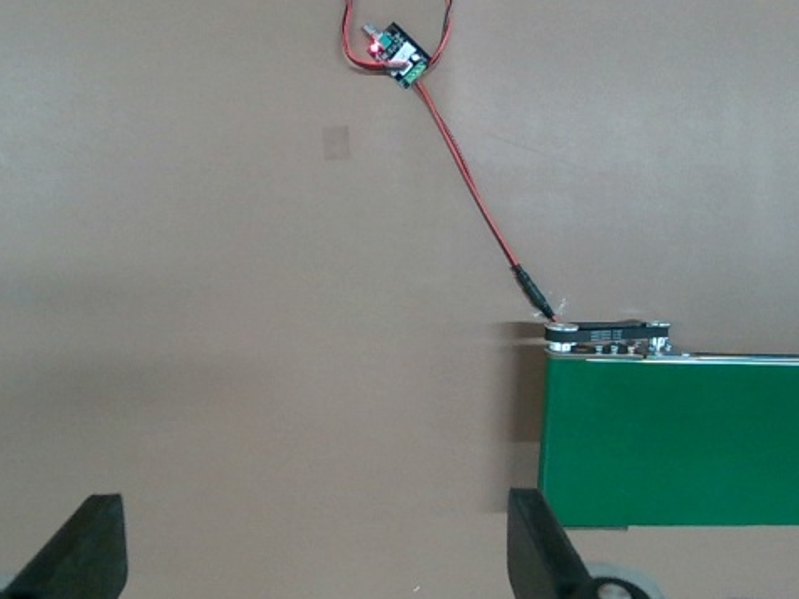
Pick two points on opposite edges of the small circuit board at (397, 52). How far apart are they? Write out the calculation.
True size ≈ 6.4 cm
Edges: (369, 25), (421, 76)
Size in the image = √((421 − 369)² + (76 − 25)²) = 73 px
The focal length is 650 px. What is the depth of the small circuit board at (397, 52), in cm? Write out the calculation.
Distance = focal length × true size ÷ size in the image = 650 × 6.4 ÷ 73 = 57.0 cm
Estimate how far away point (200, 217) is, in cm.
58.6
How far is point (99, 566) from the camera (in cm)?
13.6
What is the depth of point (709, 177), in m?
0.61
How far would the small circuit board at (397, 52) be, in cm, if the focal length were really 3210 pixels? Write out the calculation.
Distance = focal length × true size ÷ size in the image = 3210 × 6.4 ÷ 73 = 281.4 cm
